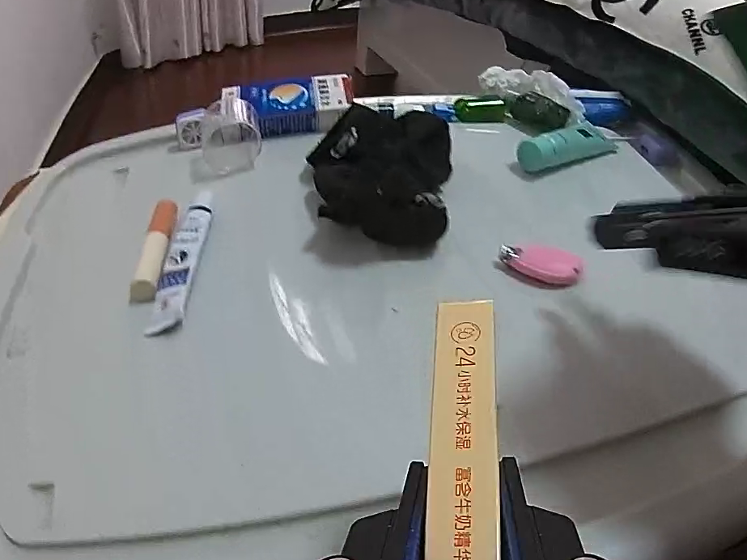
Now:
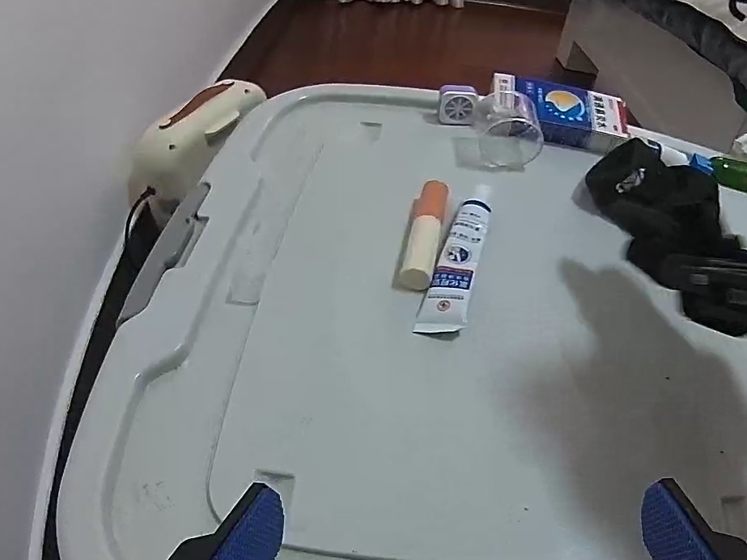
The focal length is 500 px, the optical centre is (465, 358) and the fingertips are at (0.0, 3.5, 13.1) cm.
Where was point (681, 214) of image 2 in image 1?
[408, 159]
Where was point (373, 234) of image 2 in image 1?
[112, 262]
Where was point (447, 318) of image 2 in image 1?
[167, 315]
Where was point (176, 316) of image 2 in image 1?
out of view
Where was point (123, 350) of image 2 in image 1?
out of view
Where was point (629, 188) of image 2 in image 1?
[345, 151]
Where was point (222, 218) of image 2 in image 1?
[1, 287]
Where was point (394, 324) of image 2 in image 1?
[129, 334]
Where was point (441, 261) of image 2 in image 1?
[165, 268]
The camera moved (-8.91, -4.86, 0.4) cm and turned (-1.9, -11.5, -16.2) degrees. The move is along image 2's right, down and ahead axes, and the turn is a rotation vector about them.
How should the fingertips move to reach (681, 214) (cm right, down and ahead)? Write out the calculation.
Same point in image 1: (408, 159)
Lens distortion: too large to triangulate
Depth by eye ≈ 30.7 cm
Right of the camera ≈ 14.7 cm
Down from the camera ≈ -9.8 cm
Offset = (right, down, depth) − fingertips = (14.7, -9.8, 30.7) − (0.0, 3.5, 13.1) = (14.7, -13.3, 17.6) cm
Between the fingers? no
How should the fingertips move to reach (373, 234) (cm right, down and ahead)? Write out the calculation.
Same point in image 1: (112, 262)
Lens distortion: too large to triangulate
Depth by eye ≈ 29.4 cm
Right of the camera ≈ -5.6 cm
Down from the camera ≈ -7.5 cm
Offset = (right, down, depth) − fingertips = (-5.6, -7.5, 29.4) − (0.0, 3.5, 13.1) = (-5.6, -11.0, 16.3) cm
Between the fingers? no
